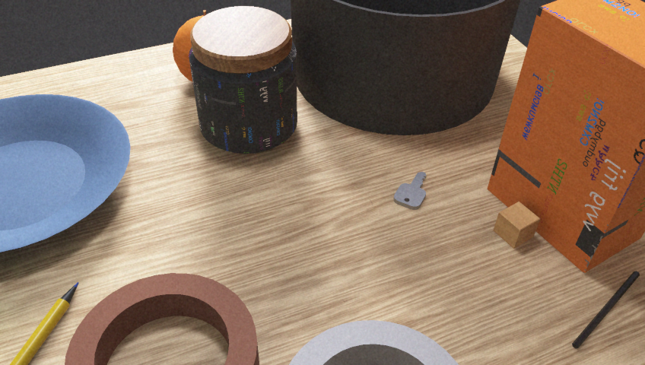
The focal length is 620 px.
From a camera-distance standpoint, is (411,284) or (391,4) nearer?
(411,284)

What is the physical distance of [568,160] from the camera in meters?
0.407

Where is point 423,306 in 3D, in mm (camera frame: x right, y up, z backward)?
(66, -82, -412)

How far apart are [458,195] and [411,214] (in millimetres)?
44

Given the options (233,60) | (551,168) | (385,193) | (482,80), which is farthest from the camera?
(482,80)

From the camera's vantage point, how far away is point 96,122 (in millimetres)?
515

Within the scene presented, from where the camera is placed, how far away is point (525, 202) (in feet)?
1.501

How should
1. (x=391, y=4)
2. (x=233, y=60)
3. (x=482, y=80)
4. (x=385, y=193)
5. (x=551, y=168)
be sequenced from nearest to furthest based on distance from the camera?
(x=551, y=168) < (x=233, y=60) < (x=385, y=193) < (x=482, y=80) < (x=391, y=4)

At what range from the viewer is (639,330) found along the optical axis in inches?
15.81

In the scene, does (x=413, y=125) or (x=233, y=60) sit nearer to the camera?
(x=233, y=60)

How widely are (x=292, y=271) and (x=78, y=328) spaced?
0.140m

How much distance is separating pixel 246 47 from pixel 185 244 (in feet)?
0.492

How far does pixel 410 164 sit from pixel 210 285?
202 millimetres

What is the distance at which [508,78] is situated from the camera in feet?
1.973

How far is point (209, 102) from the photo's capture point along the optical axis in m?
0.482

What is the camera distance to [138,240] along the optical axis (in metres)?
0.448

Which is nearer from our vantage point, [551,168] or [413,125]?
[551,168]

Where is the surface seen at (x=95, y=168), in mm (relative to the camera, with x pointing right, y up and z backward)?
(-178, 11, -489)

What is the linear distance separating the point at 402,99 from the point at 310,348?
23.3 cm

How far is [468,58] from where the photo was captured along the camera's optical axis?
49.4cm

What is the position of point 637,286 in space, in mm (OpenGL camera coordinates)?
(215, -71, -427)

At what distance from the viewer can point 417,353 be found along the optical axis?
35.9 centimetres

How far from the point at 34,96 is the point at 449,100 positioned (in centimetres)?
35.0
